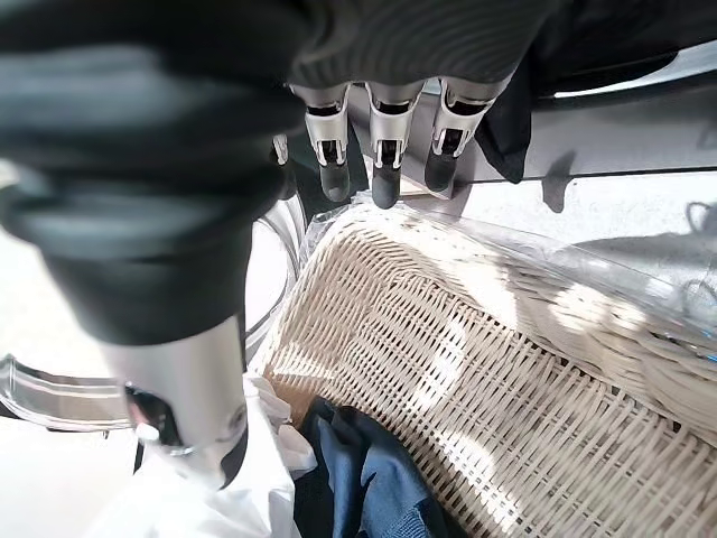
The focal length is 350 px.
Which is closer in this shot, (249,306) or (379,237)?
(379,237)

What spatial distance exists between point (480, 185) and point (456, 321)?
387mm

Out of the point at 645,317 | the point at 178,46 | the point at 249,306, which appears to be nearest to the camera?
the point at 178,46

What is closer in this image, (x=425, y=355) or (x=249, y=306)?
(x=425, y=355)

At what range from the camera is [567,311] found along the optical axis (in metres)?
0.15

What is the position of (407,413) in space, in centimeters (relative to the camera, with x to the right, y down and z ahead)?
(4.6, 9.1, 25.4)

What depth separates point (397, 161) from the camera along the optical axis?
15.4 centimetres

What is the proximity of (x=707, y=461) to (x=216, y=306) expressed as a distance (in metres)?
0.22

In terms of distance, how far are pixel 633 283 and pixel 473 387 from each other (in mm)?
330

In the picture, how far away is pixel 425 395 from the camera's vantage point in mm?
249

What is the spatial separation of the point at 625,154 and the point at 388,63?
0.43 meters

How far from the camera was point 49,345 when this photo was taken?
295 millimetres

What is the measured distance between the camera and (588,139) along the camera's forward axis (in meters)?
0.37

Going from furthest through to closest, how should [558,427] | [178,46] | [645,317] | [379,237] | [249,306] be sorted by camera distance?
[249,306] > [379,237] > [558,427] > [645,317] > [178,46]

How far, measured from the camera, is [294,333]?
0.928 ft

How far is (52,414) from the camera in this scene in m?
0.29

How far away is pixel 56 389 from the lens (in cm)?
29.7

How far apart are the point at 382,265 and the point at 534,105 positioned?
22.0 cm

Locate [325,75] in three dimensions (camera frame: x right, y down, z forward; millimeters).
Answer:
(-4, -45, 77)

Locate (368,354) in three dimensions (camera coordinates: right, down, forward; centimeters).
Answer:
(2.1, 5.7, 29.1)

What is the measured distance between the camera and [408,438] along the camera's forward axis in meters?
0.25

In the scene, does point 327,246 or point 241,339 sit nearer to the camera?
point 241,339

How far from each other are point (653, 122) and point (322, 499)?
16.43 inches
